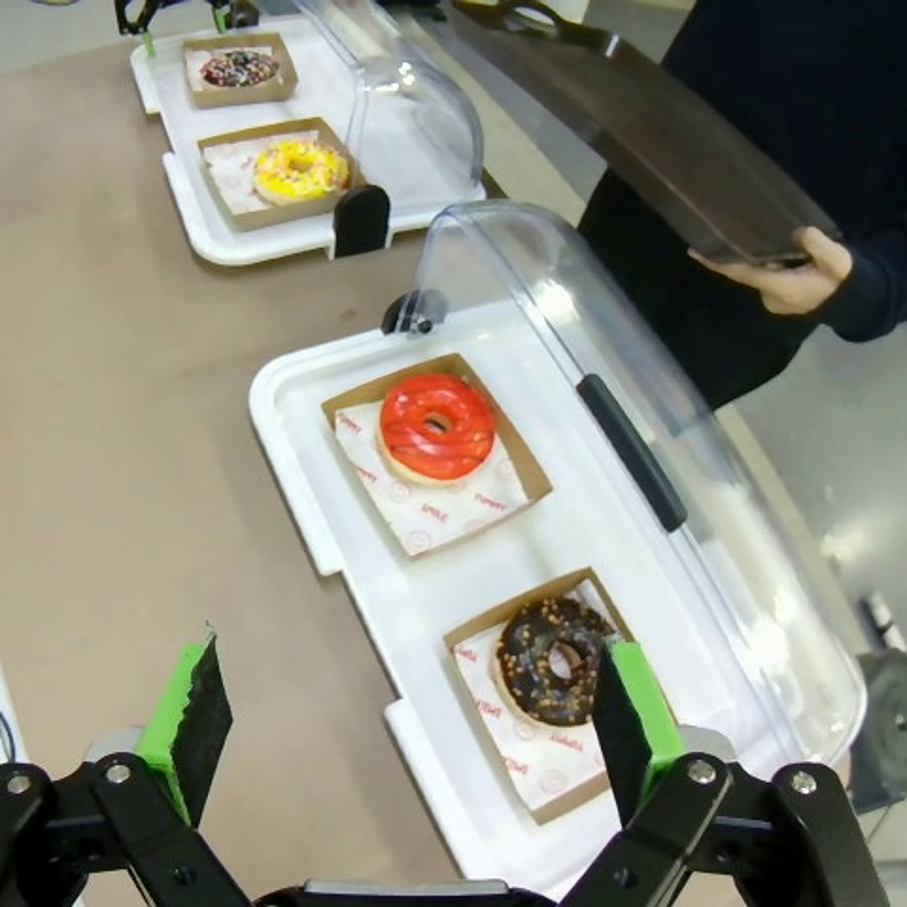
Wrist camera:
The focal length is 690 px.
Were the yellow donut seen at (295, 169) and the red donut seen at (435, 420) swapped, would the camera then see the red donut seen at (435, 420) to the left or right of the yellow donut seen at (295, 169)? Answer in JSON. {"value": "left"}
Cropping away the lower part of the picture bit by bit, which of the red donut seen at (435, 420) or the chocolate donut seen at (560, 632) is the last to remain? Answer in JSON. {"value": "the red donut"}
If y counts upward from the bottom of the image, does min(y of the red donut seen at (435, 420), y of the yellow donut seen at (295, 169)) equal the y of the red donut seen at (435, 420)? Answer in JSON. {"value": "yes"}
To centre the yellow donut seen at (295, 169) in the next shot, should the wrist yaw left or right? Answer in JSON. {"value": "left"}
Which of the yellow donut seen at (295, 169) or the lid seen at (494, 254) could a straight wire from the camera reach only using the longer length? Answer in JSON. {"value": "the yellow donut"}
